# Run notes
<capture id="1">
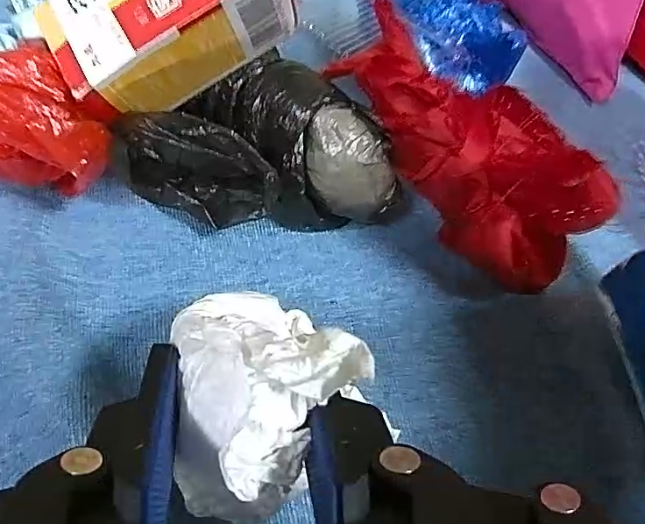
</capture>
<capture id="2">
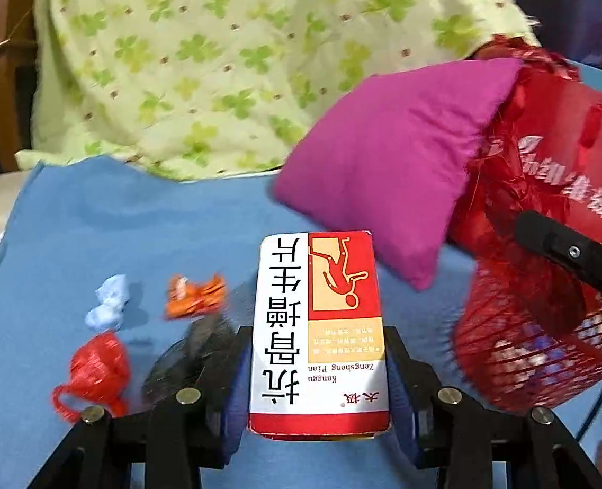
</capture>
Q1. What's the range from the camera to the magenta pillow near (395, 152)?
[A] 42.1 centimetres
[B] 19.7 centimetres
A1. [A] 42.1 centimetres

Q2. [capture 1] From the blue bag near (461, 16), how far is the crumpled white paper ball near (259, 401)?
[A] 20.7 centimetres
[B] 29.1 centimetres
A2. [A] 20.7 centimetres

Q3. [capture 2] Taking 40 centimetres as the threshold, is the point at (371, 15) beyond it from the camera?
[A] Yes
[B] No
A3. [A] Yes

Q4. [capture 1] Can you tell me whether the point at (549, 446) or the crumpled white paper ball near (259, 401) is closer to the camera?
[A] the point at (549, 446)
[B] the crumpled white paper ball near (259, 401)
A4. [B] the crumpled white paper ball near (259, 401)

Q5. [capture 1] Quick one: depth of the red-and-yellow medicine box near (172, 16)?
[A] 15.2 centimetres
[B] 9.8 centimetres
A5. [A] 15.2 centimetres

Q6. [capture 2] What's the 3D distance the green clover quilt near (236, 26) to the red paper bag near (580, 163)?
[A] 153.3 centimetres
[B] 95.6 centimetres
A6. [B] 95.6 centimetres

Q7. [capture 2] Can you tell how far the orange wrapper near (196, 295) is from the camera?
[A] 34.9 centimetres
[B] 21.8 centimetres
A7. [A] 34.9 centimetres

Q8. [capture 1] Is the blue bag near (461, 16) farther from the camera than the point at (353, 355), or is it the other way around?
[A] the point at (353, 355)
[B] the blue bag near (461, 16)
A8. [B] the blue bag near (461, 16)

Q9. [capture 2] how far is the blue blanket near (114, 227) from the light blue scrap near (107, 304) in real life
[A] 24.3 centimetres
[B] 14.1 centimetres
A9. [A] 24.3 centimetres

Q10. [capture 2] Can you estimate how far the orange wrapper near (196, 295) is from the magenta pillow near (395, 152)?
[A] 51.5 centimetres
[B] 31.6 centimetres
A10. [B] 31.6 centimetres

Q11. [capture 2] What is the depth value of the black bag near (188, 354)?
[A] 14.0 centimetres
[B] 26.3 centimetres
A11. [B] 26.3 centimetres

